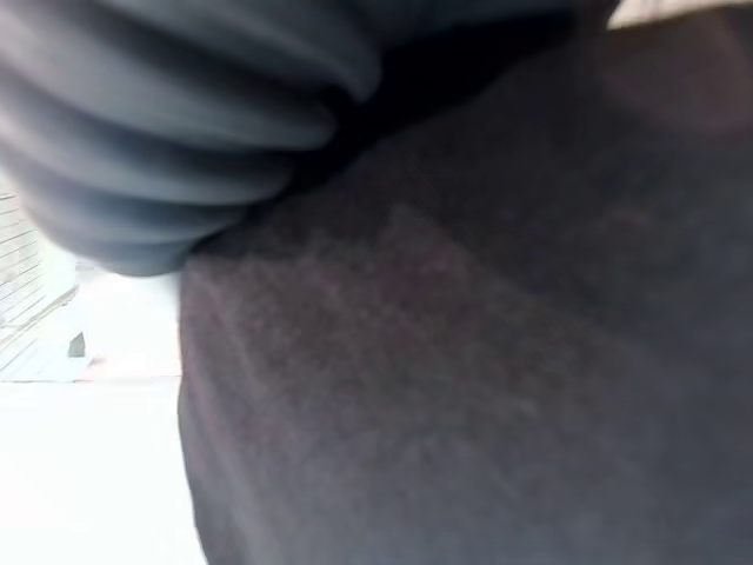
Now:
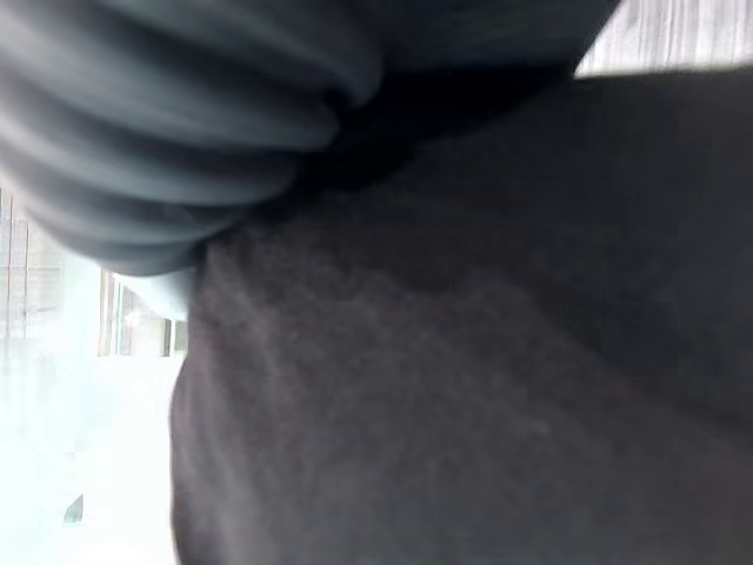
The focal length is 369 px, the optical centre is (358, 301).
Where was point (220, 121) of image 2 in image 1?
on the gripper
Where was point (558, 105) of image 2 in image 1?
on the gripper
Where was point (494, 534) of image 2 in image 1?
out of view
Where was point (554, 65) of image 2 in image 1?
on the gripper
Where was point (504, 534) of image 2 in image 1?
out of view
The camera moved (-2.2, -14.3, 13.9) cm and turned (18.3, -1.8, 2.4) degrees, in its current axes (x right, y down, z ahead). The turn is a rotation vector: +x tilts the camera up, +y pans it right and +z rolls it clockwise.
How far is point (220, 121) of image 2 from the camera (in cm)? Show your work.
Same point in image 1: it moves with the camera, so can't triangulate
Depth ≈ 7.4 cm
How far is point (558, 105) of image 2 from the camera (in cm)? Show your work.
Same point in image 1: it moves with the camera, so can't triangulate
Depth ≈ 7.7 cm
